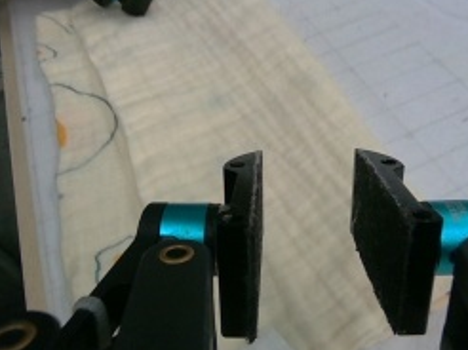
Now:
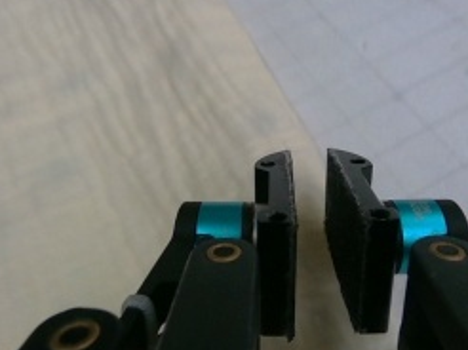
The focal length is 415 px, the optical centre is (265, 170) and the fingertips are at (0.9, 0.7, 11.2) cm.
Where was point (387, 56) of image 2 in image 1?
[402, 104]
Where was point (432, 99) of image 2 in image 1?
[436, 139]
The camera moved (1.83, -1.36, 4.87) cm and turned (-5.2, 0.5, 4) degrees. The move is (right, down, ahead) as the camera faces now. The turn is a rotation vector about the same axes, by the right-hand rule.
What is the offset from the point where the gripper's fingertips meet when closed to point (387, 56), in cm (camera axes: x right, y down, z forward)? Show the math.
In image 1: (402, 104)
Lens distortion: small
Without the rotation = (402, 104) rotated by (5.2, -0.5, -4) degrees = (394, 55)
Disparity in x = 394 − 387 = 7 px, too small to triangulate
Estimated depth ≈ 17.5 cm
Right of the camera = (x − centre x) × depth / focal length = (387 − 265) × 17.5 / 415 = 5.1 cm
Down from the camera = (y − centre y) × depth / focal length = (56 − 170) × 17.5 / 415 = -4.8 cm
Offset = (right, down, depth) − fingertips = (5.1, -4.8, 17.5) − (0.9, 0.7, 11.2) = (4.2, -5.5, 6.3) cm
Between the fingers? no
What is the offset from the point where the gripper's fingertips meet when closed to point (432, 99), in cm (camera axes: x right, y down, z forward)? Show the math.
In image 1: (436, 139)
Lens distortion: small
Without the rotation = (436, 139) rotated by (5.2, -0.5, -4) degrees = (430, 89)
Disparity in y = 89 − 99 = -10 px
Pixels from centre = 89 − 170 = -81 px
Depth = (focal length × move down − pixels from centre × move ahead) / disparity = (415 × (-1.36) − (-81) × 4.87) / (-10) = (-564.4 − (-394.47)) / (-10) = -169.93 / (-10) = 17.0 cm
Right of the camera = (x − centre x) × depth / focal length = (432 − 265) × 17.0 / 415 = 6.8 cm
Down from the camera = (y − centre y) × depth / focal length = (99 − 170) × 17.0 / 415 = -2.9 cm
Offset = (right, down, depth) − fingertips = (6.8, -2.9, 17.0) − (0.9, 0.7, 11.2) = (5.9, -3.6, 5.8) cm
Between the fingers? no
